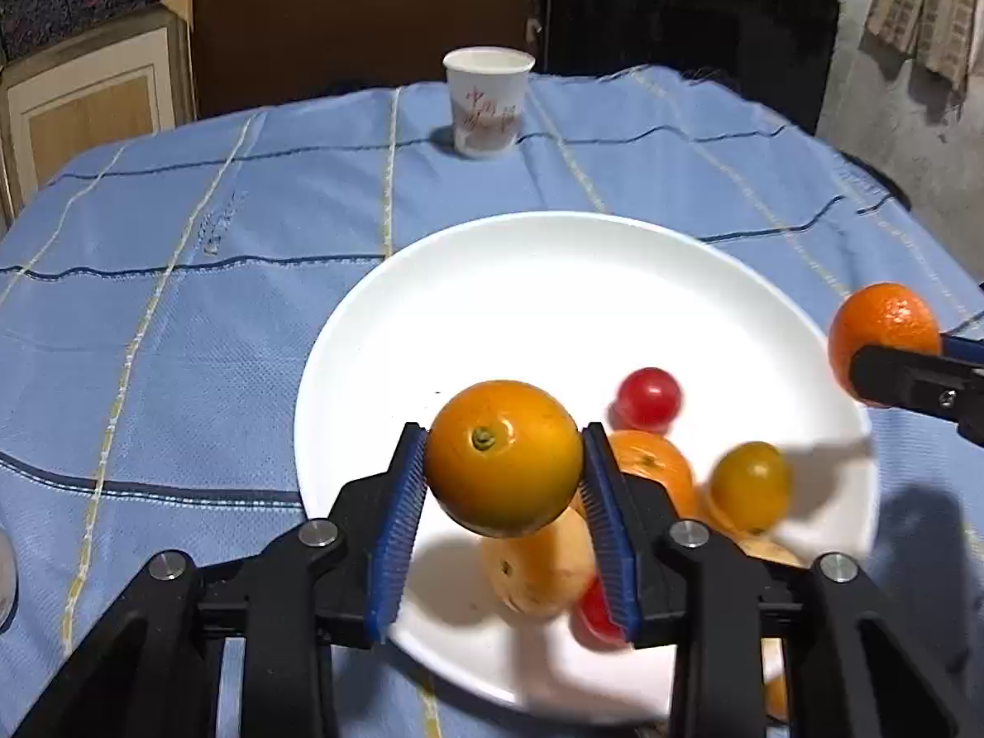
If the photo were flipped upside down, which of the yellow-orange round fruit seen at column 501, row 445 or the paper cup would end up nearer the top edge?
the yellow-orange round fruit
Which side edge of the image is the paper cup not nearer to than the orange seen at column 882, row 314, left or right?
right
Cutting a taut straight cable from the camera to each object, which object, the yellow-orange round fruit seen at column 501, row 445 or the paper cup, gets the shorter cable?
the yellow-orange round fruit
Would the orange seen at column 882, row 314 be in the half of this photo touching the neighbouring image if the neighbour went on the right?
yes
